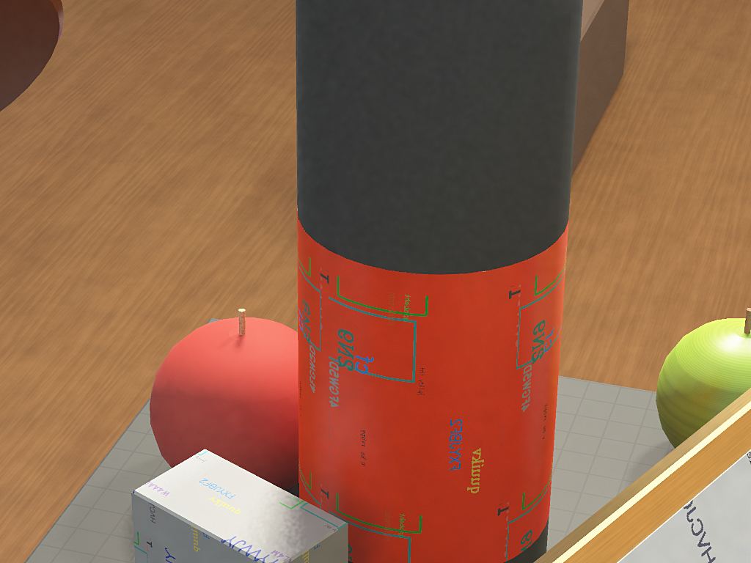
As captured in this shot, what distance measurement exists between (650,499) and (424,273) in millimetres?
183

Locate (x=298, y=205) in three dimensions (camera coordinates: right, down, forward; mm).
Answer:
(-25, -24, 639)

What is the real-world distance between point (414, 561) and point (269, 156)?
2.160 metres

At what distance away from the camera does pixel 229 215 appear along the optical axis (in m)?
2.635

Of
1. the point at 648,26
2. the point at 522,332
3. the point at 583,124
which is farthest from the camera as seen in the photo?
the point at 648,26

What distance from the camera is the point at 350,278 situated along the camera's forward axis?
61.7 centimetres

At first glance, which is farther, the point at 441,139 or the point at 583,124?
the point at 583,124

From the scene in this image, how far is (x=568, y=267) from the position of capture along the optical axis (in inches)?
99.13

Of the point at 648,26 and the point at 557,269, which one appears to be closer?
the point at 557,269

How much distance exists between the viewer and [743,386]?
751mm

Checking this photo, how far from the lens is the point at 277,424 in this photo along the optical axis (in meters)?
0.732

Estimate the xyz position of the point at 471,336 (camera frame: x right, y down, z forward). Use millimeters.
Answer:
(30, 17, 619)

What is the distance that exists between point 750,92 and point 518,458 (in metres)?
2.447

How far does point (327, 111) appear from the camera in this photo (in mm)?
597

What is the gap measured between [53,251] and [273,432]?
1.850 meters

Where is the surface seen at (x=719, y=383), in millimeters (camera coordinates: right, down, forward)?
(130, 39, 753)

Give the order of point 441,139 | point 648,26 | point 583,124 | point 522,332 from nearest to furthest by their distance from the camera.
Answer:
point 441,139 → point 522,332 → point 583,124 → point 648,26

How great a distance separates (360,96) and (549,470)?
0.537ft

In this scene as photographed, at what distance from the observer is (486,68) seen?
1.889ft

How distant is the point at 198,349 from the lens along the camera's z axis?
2.442 ft

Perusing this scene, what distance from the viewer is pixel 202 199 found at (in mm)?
2676

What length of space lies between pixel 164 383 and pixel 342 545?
13.3 centimetres
